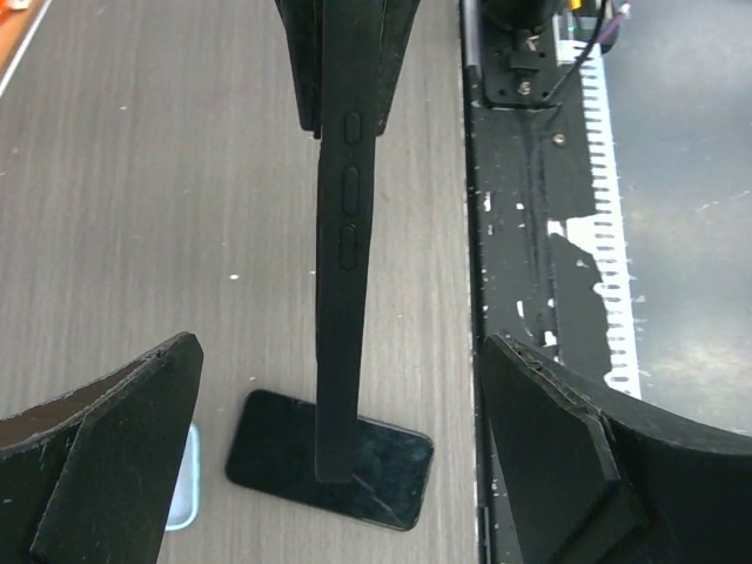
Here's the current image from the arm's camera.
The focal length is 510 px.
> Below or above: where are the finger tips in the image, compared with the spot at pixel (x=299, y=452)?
above
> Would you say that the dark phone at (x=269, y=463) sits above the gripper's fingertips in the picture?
no
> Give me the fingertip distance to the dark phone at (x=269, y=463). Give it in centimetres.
about 25.8 cm
